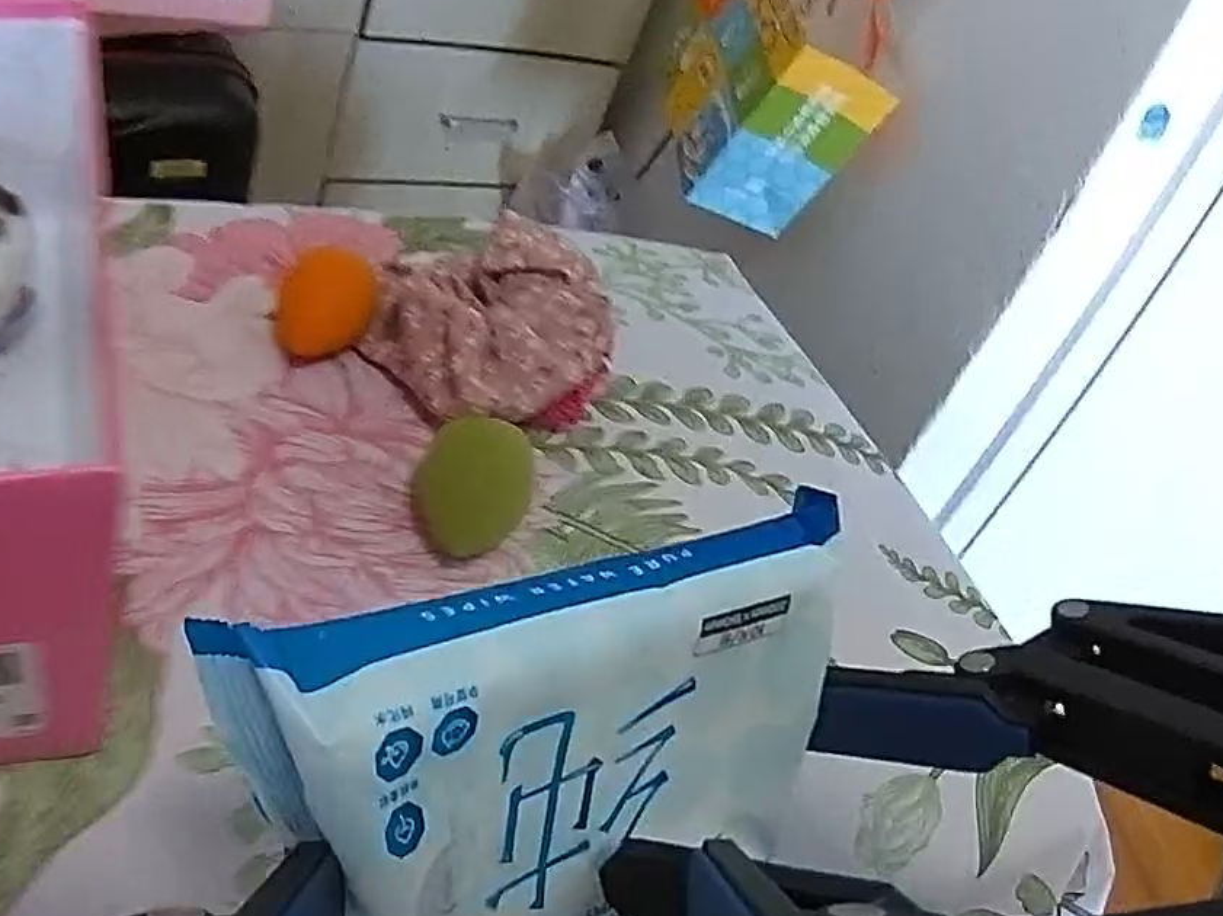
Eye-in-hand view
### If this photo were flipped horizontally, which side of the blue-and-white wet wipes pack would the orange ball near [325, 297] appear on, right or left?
Right.

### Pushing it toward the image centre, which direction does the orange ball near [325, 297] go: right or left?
Right.

